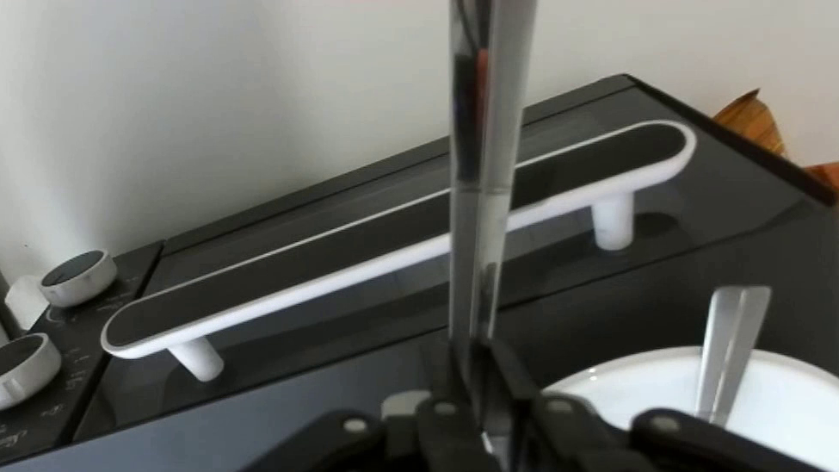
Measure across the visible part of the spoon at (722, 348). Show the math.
Physical size ≈ 1.4 cm
Edge pixels: (704, 343), (749, 357)
Size in the image = √((749 − 704)² + (357 − 343)²) = 47 px
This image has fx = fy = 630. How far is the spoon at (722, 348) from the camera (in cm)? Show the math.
Distance = focal length × physical size ÷ size in the image = 630 × 1.4 ÷ 47 = 18.8 cm
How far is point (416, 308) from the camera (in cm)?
23.2
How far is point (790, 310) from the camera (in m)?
0.211
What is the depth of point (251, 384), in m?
0.229
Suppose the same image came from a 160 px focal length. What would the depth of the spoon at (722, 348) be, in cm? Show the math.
Distance = focal length × physical size ÷ size in the image = 160 × 1.4 ÷ 47 = 4.8 cm
